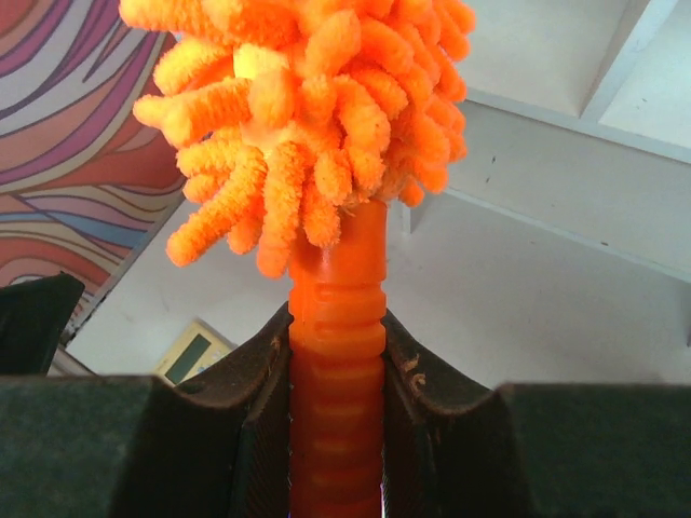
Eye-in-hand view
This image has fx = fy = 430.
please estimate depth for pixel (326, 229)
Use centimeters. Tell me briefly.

Pixel (326, 229) sits 8.7 centimeters from the camera.

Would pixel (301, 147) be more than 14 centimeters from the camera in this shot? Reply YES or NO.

NO

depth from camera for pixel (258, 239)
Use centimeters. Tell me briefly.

Looking through the camera, pixel (258, 239) is about 9.6 centimeters away.

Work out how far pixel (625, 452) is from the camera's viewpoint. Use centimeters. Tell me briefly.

The range from the camera to pixel (625, 452) is 3.1 centimeters.

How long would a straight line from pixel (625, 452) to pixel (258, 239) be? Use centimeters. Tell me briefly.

The distance separating pixel (625, 452) and pixel (258, 239) is roughly 7.8 centimeters.

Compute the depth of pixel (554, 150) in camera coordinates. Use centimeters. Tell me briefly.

Measured from the camera, pixel (554, 150) is 40.7 centimeters away.

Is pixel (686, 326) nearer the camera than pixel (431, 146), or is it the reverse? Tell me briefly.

Weighing pixel (686, 326) against pixel (431, 146) for camera distance, the nearer is pixel (431, 146).

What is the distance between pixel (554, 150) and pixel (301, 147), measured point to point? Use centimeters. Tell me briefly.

The real-world distance between pixel (554, 150) and pixel (301, 147) is approximately 39.3 centimeters.

